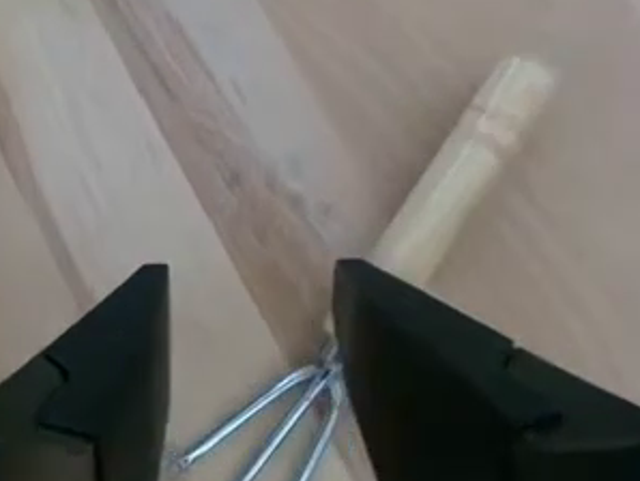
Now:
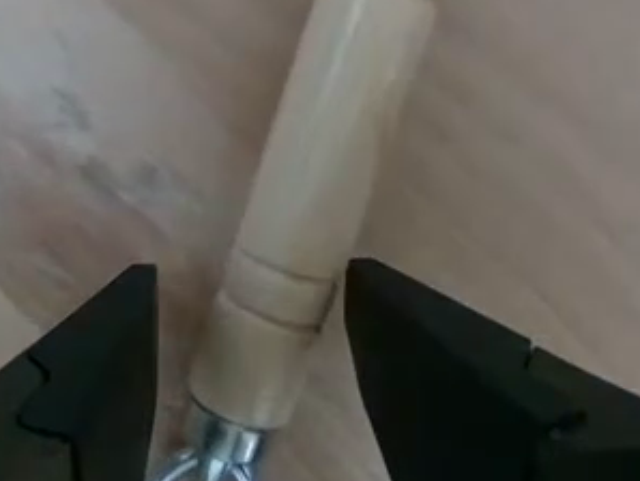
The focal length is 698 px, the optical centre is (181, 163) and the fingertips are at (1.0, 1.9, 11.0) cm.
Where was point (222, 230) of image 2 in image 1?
[356, 250]
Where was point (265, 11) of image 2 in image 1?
[412, 142]
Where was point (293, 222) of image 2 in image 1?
[403, 256]
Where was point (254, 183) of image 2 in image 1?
[385, 230]
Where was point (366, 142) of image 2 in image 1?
[450, 220]
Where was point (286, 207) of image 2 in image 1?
[401, 246]
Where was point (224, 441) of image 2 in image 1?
[325, 366]
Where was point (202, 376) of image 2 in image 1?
[331, 322]
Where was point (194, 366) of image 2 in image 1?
[327, 316]
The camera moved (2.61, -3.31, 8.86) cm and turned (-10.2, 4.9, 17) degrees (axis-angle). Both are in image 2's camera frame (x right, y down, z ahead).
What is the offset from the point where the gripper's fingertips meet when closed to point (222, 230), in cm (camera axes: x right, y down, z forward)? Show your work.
Match in image 1: (356, 250)
Lens distortion: small
Without the rotation = (356, 250) rotated by (10.2, -4.9, -17) degrees = (294, 81)
Shift in y = 81 − 230 = -149 px
Pixels from centre = 81 − 163 = -82 px
Depth = (focal length × move down − pixels from centre × move ahead) / shift = (698 × (-3.31) − (-82) × 8.86) / (-149) = (-2310.38 − (-726.52)) / (-149) = -1583.86 / (-149) = 10.6 cm
Right of the camera = (x − centre x) × depth / focal length = (222 − 181) × 10.6 / 698 = 0.6 cm
Down from the camera = (y − centre y) × depth / focal length = (230 − 163) × 10.6 / 698 = 1.0 cm
From the fingertips = (right, down, depth) − fingertips = (0.6, 1.0, 10.6) − (1.0, 1.9, 11.0) = (-0.4, -0.9, -0.4) cm
Is that point where the fingertips would close? yes
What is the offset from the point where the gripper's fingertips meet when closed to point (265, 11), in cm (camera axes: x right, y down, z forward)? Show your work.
Match in image 1: (412, 142)
Lens distortion: small
Without the rotation = (412, 142) rotated by (10.2, -4.9, -17) degrees = (319, -40)
Shift in x = 319 − 265 = 54 px
Pixels from centre = 319 − 181 = 138 px
Depth = (focal length × move right − pixels from centre × move ahead) / shift = (698 × 2.61 − 138 × 8.86) / 54 = (1821.78 − 1222.68) / 54 = 599.1 / 54 = 11.1 cm
Right of the camera = (x − centre x) × depth / focal length = (265 − 181) × 11.1 / 698 = 1.3 cm
Down from the camera = (y − centre y) × depth / focal length = (11 − 163) × 11.1 / 698 = -2.4 cm
From the fingertips = (right, down, depth) − fingertips = (1.3, -2.4, 11.1) − (1.0, 1.9, 11.0) = (0.3, -4.3, 0.1) cm
Is that point where the fingertips would close? no
